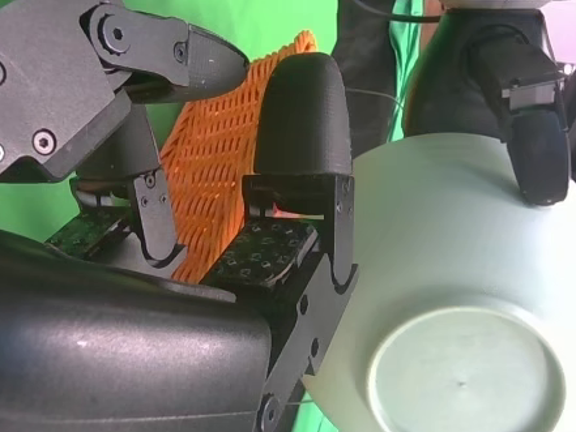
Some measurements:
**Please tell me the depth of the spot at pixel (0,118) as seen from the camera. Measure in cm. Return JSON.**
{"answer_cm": 8.9}

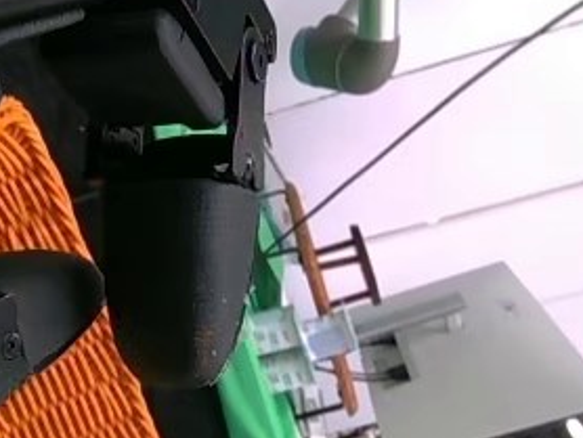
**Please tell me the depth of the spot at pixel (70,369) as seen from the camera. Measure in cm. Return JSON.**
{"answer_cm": 42.9}

